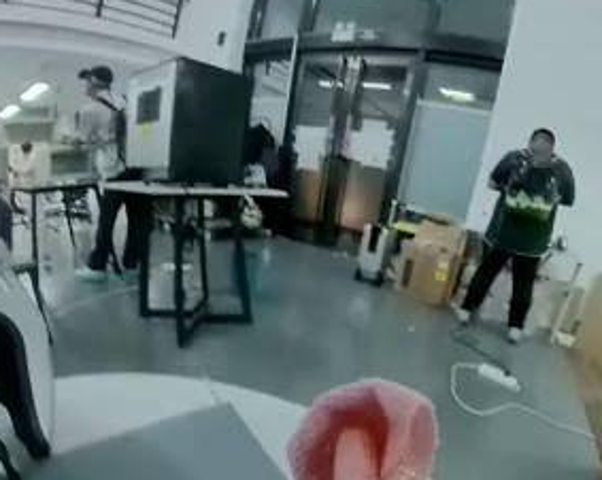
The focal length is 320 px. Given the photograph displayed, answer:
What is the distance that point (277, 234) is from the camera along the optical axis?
4.874m

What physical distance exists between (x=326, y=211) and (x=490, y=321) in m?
2.616

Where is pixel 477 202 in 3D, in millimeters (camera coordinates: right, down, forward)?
(1771, -475, 3097)

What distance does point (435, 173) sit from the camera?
12.247ft

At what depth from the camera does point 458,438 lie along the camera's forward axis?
1023mm

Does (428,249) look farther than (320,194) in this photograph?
No

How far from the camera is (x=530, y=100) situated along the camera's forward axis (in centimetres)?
279.8

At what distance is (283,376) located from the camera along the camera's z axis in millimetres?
1419

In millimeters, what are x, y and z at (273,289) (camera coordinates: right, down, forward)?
(-228, 393, 2604)

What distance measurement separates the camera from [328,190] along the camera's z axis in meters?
4.436

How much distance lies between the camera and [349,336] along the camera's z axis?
1.904 m

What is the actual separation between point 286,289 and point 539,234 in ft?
6.622

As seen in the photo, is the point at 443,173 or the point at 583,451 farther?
the point at 443,173

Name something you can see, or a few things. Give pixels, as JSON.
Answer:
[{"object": "cloth", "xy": [358, 466]}]

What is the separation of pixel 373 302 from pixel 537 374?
4.600ft

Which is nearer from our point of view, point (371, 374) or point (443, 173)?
point (371, 374)

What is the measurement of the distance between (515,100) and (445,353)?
2724mm

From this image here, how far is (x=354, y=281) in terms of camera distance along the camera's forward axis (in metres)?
3.126
